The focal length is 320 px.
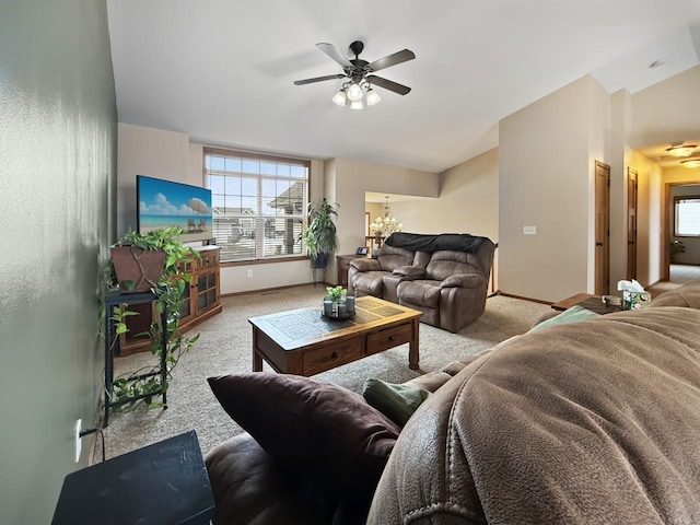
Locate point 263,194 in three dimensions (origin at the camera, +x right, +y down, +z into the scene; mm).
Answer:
(-1562, -1228, 5668)

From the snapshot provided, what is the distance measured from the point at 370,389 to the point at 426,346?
7.73 feet

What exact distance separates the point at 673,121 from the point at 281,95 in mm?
5768

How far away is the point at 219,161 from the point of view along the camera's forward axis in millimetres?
5156

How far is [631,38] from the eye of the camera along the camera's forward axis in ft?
11.6

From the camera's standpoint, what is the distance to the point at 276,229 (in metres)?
5.88

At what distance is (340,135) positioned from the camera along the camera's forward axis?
5.07 m

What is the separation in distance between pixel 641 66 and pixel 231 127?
559cm

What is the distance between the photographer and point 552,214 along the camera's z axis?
462 centimetres

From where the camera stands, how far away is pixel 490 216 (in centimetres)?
690

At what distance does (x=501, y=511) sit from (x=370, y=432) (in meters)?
0.43

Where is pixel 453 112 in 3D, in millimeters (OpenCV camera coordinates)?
(1524, -2218, 4652)

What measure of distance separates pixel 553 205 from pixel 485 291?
75.3 inches

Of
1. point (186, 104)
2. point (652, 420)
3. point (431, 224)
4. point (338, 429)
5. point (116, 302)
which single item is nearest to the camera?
point (652, 420)

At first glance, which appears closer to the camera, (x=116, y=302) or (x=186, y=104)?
(x=116, y=302)

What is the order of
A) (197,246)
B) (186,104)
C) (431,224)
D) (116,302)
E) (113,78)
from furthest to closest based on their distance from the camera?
(431,224) > (197,246) > (186,104) > (113,78) > (116,302)

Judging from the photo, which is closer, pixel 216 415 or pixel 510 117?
pixel 216 415

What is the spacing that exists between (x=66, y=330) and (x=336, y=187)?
518 cm

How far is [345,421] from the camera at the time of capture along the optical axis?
720 mm

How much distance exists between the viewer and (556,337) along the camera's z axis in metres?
0.59

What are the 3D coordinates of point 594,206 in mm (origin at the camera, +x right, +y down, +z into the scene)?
(3435, -792, 4434)

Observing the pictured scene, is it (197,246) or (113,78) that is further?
(197,246)

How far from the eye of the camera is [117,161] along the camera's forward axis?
396 centimetres
